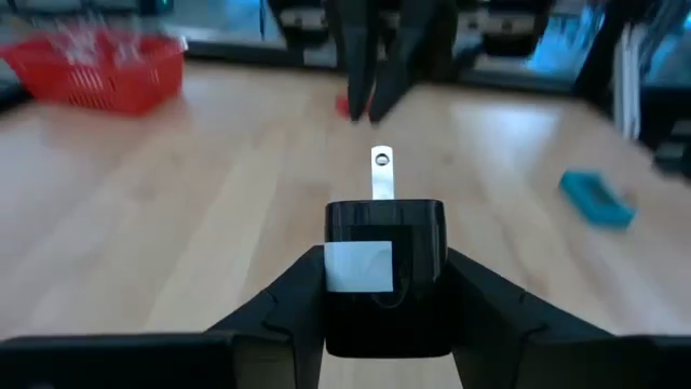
Camera distance of the white label at column 383, row 271 in inches? Digits only.
3

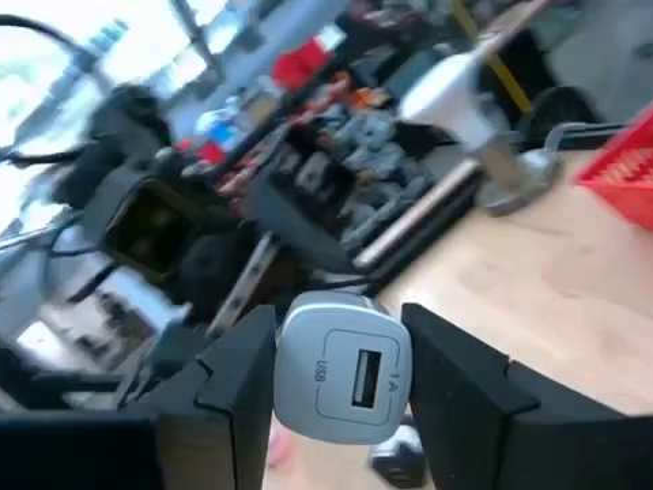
Camera distance of the small white USB charger block at column 340, row 370 in inches? Digits only.
4

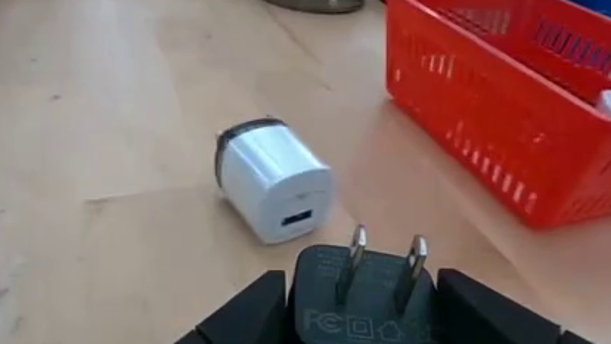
Camera distance of the white charger at column 275, row 180 in inches? Digits only.
6

